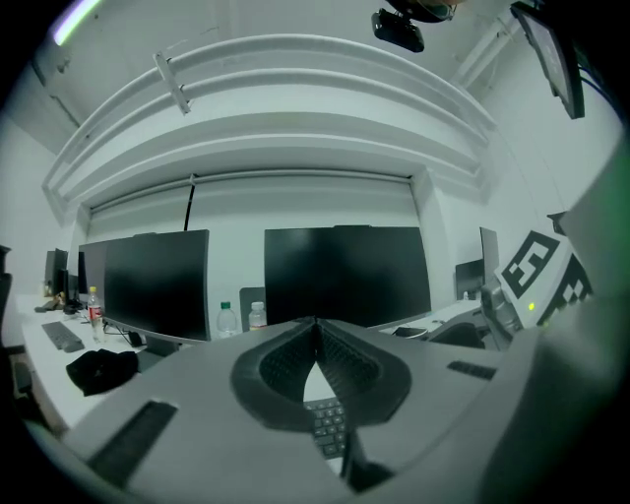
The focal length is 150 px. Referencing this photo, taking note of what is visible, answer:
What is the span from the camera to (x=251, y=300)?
53.2cm

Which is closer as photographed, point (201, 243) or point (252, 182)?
point (201, 243)

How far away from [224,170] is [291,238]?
0.882m

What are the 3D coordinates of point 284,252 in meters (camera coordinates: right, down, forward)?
(-0.082, 0.008, 0.398)

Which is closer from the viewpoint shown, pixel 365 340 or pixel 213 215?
pixel 365 340

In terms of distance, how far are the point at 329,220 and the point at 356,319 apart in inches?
26.51

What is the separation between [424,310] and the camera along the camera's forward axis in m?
0.411

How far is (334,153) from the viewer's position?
841 millimetres

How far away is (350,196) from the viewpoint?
0.993 metres

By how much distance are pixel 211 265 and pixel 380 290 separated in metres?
0.899

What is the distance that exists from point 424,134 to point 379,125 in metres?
0.450

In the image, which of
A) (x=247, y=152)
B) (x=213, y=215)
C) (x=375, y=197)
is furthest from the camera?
(x=375, y=197)

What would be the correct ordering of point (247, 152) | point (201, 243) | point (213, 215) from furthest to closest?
1. point (213, 215)
2. point (247, 152)
3. point (201, 243)

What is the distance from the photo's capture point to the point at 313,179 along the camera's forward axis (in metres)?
0.974

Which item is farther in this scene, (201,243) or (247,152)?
(247,152)

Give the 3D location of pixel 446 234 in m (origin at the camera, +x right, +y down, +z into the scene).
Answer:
(0.911, -0.104, 0.831)

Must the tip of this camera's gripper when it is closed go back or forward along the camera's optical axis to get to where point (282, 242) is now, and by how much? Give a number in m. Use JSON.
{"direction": "forward", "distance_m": 0.293}

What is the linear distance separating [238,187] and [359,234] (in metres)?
0.874

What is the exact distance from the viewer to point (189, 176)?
0.822 metres

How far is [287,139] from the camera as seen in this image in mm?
766

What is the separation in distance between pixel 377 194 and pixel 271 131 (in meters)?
0.865

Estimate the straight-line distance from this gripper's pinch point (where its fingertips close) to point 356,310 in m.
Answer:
0.320

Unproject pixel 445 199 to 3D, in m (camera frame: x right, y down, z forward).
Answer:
(1.007, -0.390, 0.898)

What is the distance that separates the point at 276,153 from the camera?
80.0 cm

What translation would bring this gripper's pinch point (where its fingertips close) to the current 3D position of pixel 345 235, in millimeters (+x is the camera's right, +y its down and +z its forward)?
(80, -95, 320)

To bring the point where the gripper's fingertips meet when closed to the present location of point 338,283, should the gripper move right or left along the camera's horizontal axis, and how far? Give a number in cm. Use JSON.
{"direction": "right", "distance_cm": 5.5}

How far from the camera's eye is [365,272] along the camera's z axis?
414mm
